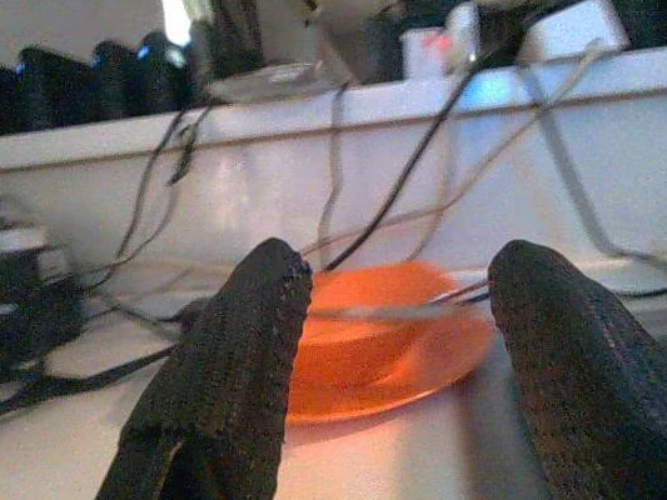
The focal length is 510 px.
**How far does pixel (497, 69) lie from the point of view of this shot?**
0.478m.

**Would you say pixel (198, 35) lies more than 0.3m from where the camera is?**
Yes.

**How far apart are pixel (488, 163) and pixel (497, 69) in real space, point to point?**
0.091m.

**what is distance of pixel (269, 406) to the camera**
0.074m.

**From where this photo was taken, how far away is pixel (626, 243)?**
0.491m.

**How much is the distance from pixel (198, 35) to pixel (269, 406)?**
0.593m.

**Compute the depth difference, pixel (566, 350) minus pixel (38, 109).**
-0.560m.

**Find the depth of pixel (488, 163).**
0.495m.

